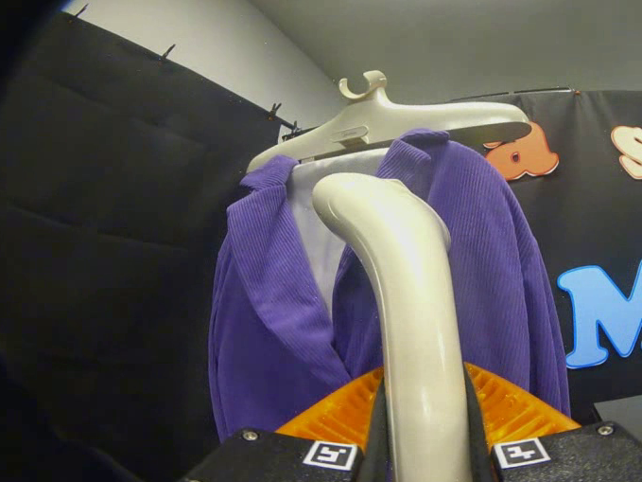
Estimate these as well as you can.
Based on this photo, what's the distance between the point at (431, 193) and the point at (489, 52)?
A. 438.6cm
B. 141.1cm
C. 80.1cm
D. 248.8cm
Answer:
D
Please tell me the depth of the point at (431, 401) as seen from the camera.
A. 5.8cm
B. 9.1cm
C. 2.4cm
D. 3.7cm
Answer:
B
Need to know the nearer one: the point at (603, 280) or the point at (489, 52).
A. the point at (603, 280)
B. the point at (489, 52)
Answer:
A
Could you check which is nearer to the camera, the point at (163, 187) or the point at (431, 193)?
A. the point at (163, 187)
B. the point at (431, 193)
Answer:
B
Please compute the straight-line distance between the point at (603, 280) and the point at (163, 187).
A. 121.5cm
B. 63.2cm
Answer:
A
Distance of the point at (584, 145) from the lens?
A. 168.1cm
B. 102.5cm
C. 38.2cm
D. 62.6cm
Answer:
D
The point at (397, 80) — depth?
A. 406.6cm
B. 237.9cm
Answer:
B
